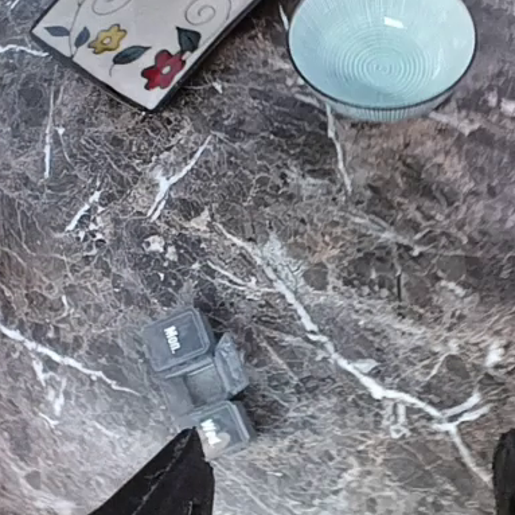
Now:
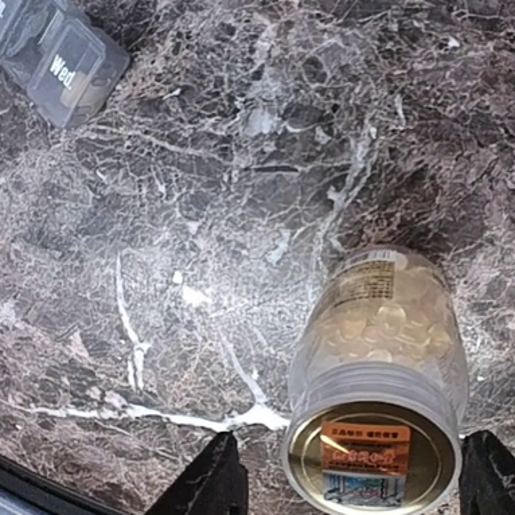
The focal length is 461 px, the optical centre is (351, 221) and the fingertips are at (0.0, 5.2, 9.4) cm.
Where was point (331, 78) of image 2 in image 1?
[379, 514]
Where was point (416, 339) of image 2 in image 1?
out of view
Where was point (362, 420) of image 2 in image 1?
out of view
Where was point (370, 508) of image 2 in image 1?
out of view
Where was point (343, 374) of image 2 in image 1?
out of view
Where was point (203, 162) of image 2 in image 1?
out of view
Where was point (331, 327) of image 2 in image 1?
out of view
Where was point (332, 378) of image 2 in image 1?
out of view
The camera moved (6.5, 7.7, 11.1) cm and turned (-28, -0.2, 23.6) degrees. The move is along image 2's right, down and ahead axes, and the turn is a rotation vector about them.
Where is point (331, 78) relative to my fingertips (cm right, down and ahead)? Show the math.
Same point in image 1: (379, 514)
Lens distortion: too large to triangulate
Estimated depth ≈ 16.4 cm
Right of the camera ≈ -0.7 cm
Down from the camera ≈ -5.3 cm
From the fingertips = (right, down, depth) − fingertips = (-0.7, -5.3, 16.4) − (0.0, 5.2, 9.4) = (-0.7, -10.5, 7.0) cm
Between the fingers? no
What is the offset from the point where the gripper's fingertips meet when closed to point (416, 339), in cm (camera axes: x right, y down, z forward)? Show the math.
Same point in image 1: out of view, so can't triangulate
Estimated depth ≈ 11.0 cm
Right of the camera = (x − centre x) × depth ÷ focal length = (416 − 351) × 11.0 ÷ 461 = 1.6 cm
Down from the camera = (y − centre y) × depth ÷ focal length = (339 − 221) × 11.0 ÷ 461 = 2.8 cm
From the fingertips = (right, down, depth) − fingertips = (1.6, 2.8, 11.0) − (0.0, 5.2, 9.4) = (1.6, -2.4, 1.6) cm
Between the fingers? no
